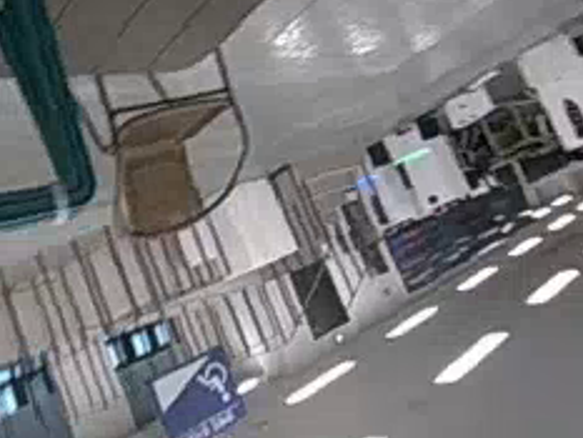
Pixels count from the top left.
Operator: Would the point at [574, 111] be more than 10 m from the camera in this shot? Format: JSON
Robot: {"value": false}
Operator: What's the distance from my viewpoint to the point at [581, 101]? I need it in meters. Format: JSON
Robot: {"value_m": 5.31}
Operator: Depth comparison between the point at [564, 103] and the point at [208, 386]: which is farther? Format: JSON
Robot: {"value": "point at [564, 103]"}
Operator: What depth does the camera see the point at [53, 8] at? I need it in meters. Format: JSON
Robot: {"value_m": 0.54}
Operator: Estimate how far from the lens the point at [569, 48] is. I need it in meters. Format: JSON
Robot: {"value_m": 5.22}
Operator: Taking 1 m as the threshold, is the point at [73, 36] beyond it from the camera? Format: JSON
Robot: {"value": false}
Operator: Estimate the true distance between the point at [564, 103] and the point at [73, 36]. I need it in meters. Format: JSON
Robot: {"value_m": 5.66}
Operator: Could you tell me how far apart the point at [53, 8] and the point at [581, 101] really are? I need it in meters. Format: JSON
Robot: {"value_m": 5.69}
